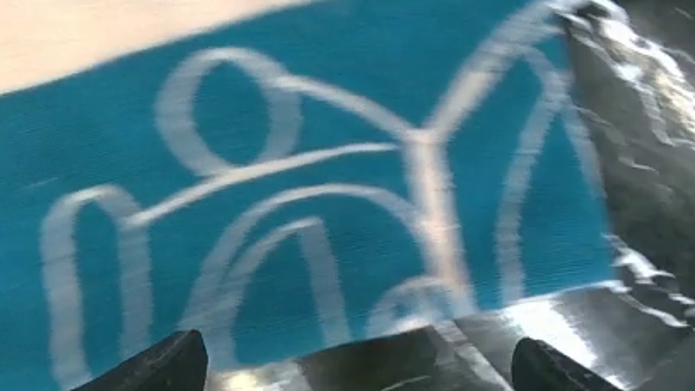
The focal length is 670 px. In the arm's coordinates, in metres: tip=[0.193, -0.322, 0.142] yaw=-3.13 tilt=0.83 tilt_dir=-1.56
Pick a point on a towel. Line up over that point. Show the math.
Towel: pixel (268, 120)
Going straight down, the gripper lands at: (359, 315)
Offset right in the picture ≈ -0.035 m
Offset up in the picture ≈ 0.071 m
Picture right, in the arm's axes = (cos(yaw), sin(yaw)) = (cos(-3.13), sin(-3.13)) = (-1.000, -0.012)
Picture up, in the arm's axes = (-sin(yaw), cos(yaw)) = (0.012, -1.000)
Move = offset right × picture right + offset up × picture up = -0.035 × (-1.000, -0.012) + 0.071 × (0.012, -1.000) = (0.036, -0.071) m
Goal = tip + move = (0.193, -0.322) + (0.036, -0.071) = (0.229, -0.393) m
Distance to move = √(0.036² + (-0.071)²) = 0.080 m
Already lined up (within 0.02 m)? 0.080 ≥ 0.02, so no
